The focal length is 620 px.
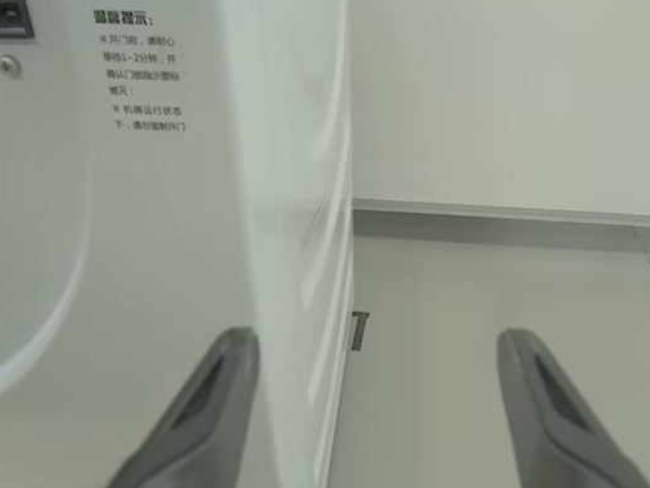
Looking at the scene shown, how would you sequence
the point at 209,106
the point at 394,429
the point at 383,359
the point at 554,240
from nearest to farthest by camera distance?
the point at 209,106
the point at 394,429
the point at 383,359
the point at 554,240

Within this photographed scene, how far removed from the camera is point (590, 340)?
2.592 feet

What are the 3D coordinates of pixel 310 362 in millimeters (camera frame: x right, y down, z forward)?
(-11, 87, 453)

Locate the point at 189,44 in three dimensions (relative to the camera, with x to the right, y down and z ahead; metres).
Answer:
(-0.050, -0.073, 0.241)

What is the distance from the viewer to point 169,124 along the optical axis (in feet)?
0.840

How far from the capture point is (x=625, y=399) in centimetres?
69.2

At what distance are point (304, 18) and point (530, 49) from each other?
50.0 cm

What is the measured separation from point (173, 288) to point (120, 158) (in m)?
0.065

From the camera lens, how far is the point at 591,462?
0.265 ft

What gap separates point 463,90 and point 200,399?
814 millimetres

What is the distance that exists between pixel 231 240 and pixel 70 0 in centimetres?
10.7

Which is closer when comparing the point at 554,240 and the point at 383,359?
the point at 383,359

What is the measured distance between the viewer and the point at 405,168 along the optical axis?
92.0 centimetres

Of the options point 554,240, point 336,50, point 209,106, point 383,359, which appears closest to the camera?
point 209,106

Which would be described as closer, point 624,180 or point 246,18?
point 246,18

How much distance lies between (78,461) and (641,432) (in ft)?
1.919

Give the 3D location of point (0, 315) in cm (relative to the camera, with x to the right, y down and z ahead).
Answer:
(-17.5, 3.9, 33.6)

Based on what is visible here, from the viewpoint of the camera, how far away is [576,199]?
2.967 feet

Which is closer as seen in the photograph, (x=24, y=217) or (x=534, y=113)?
(x=24, y=217)

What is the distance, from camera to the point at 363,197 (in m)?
0.956

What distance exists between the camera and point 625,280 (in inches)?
35.89

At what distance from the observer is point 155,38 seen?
0.788 feet

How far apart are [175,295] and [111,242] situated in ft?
0.123
